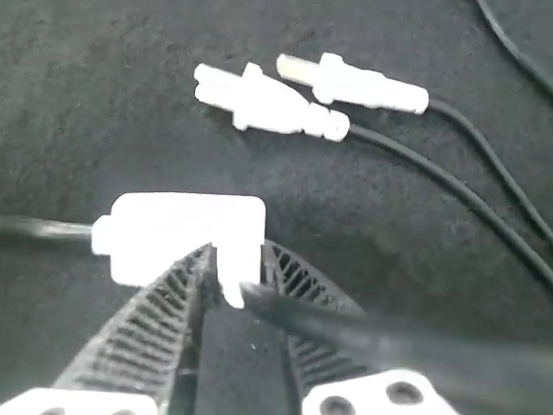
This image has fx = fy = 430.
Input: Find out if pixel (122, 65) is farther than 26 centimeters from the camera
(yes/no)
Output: no
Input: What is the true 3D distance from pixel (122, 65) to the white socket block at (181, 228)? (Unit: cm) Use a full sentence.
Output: A straight line from pixel (122, 65) to the white socket block at (181, 228) would be 6.9 centimeters long.
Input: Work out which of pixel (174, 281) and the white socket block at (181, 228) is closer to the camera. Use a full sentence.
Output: Measured from the camera, the closer of pixel (174, 281) and the white socket block at (181, 228) is pixel (174, 281).
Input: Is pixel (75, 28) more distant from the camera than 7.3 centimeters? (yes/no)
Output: yes
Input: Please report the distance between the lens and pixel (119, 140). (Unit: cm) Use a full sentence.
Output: The distance from the camera to pixel (119, 140) comes out to 15.7 centimeters.
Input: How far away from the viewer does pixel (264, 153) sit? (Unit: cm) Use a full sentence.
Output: The picture puts pixel (264, 153) at a depth of 15.5 centimeters.
